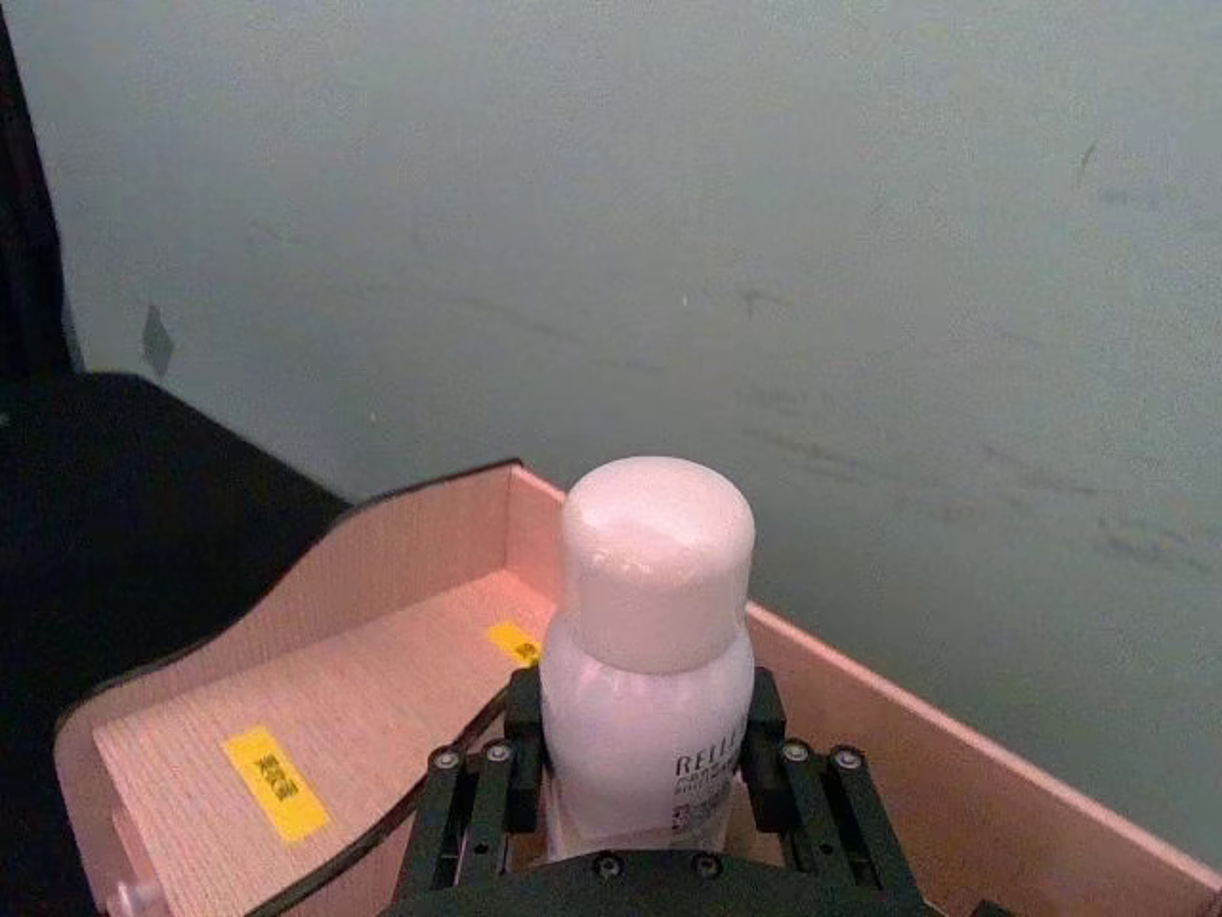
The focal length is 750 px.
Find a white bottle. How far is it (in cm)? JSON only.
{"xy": [646, 667], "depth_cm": 12.6}
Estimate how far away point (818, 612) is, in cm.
34.6
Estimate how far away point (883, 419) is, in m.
0.302
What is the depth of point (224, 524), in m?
0.529
